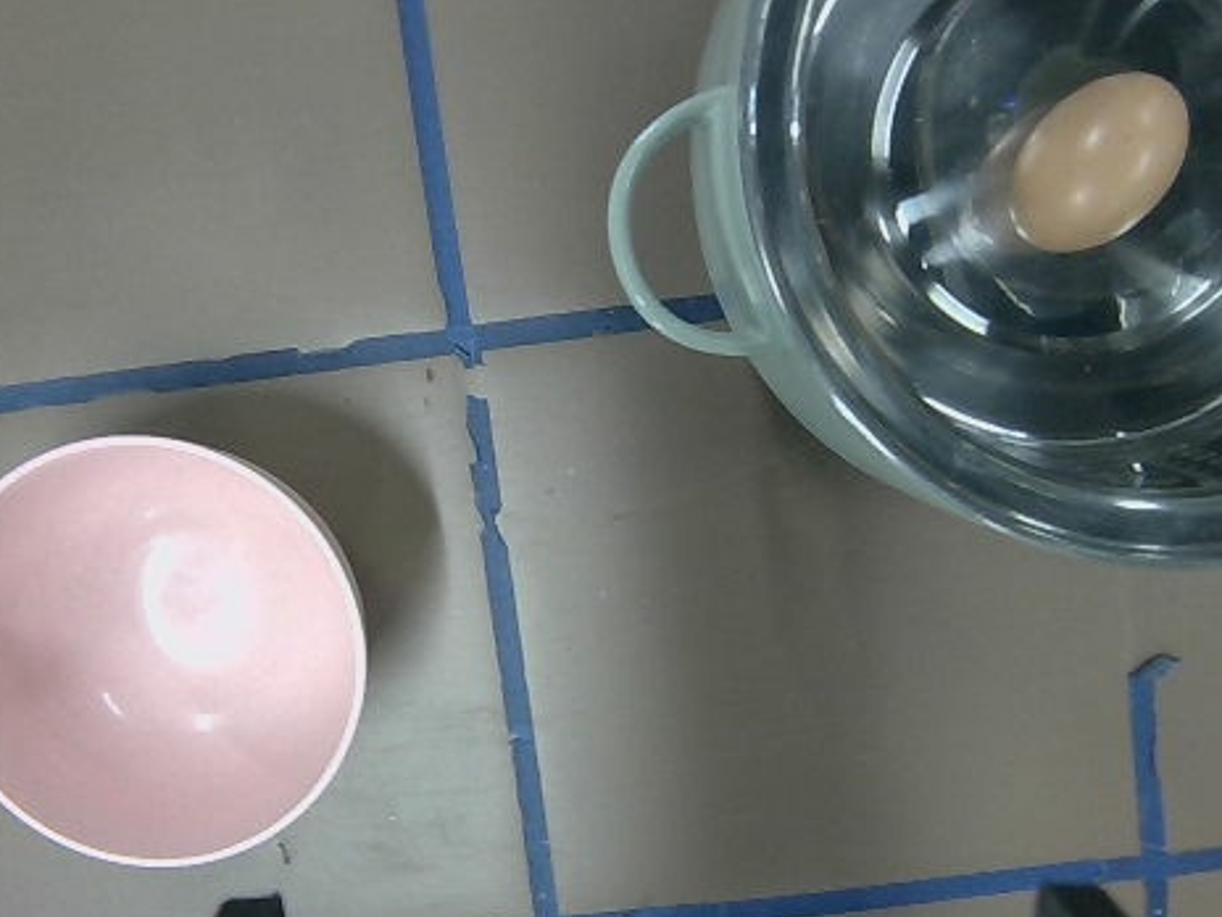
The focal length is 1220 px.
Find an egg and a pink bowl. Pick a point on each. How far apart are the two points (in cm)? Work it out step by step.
Egg: at (1104, 154), depth ≈ 36.3 cm
Pink bowl: at (143, 625), depth ≈ 46.6 cm
Offset in the image plane ≈ 35.5 cm
Depth offset = 46.6 − 36.3 = 10.3 cm
Distance = √(offset in the image plane² + depth offset²) = √(35.5² + 10.3²) = 37.0 cm
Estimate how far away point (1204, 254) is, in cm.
39.5
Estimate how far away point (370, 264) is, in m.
0.45
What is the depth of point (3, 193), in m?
0.45
